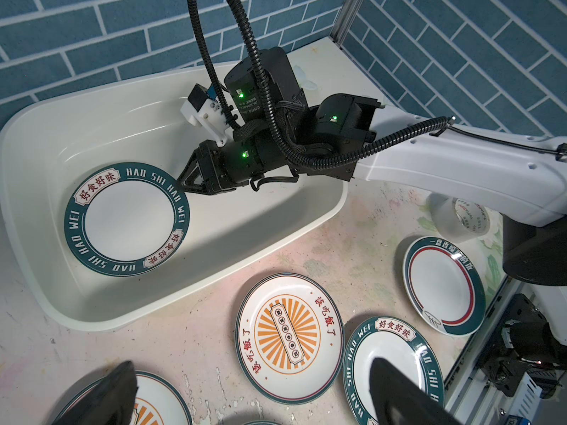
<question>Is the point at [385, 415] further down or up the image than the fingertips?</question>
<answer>In the image, the point at [385, 415] appears further down.</answer>
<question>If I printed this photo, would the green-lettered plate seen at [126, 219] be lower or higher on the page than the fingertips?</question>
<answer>In the photo, the green-lettered plate seen at [126, 219] appears higher than the fingertips.</answer>
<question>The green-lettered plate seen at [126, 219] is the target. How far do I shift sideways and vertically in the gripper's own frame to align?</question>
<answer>You'd move 20.0cm left and 6.9cm down.</answer>
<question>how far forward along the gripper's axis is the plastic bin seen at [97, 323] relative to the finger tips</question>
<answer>13.5cm ahead.</answer>
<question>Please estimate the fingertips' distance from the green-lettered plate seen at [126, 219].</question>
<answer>36.6cm.</answer>
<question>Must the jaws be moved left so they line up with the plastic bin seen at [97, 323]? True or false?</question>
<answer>true</answer>
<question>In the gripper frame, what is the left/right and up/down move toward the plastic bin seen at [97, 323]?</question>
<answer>It's 16.9cm left and 11.5cm down in the gripper's frame.</answer>
